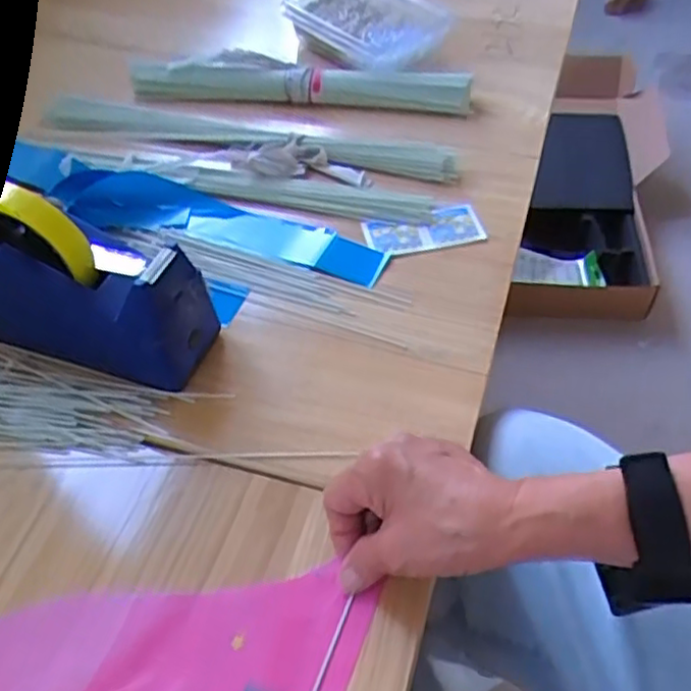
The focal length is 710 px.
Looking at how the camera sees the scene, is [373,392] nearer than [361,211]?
Yes

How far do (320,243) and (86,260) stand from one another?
7.87 inches

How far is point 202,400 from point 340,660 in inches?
7.84

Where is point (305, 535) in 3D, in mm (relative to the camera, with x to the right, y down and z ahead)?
(-25, 120, 448)

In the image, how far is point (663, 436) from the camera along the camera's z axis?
1.280 meters

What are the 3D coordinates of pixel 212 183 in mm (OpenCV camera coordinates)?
(-122, -148, 650)

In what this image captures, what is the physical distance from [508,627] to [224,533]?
0.658 feet

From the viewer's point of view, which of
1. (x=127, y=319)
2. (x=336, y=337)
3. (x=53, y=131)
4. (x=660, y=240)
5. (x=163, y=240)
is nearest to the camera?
(x=127, y=319)

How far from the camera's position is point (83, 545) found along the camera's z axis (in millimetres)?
452

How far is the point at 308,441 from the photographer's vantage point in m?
0.478

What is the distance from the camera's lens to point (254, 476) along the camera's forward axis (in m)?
0.465

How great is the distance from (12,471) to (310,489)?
201 mm

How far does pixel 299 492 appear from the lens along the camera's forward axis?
1.503 feet

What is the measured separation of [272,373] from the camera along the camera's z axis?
0.515 metres

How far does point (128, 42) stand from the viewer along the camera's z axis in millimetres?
830

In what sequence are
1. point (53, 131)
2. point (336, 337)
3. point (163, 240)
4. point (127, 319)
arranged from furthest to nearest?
1. point (53, 131)
2. point (163, 240)
3. point (336, 337)
4. point (127, 319)

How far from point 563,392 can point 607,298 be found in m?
0.188

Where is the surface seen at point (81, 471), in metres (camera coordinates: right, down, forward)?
(-0.177, 0.084, 0.474)

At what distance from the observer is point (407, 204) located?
0.620 meters

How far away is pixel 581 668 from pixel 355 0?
2.401 feet

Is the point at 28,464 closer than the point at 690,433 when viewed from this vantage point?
Yes

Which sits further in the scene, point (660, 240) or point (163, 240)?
point (660, 240)

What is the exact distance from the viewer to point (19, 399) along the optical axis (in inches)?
19.91
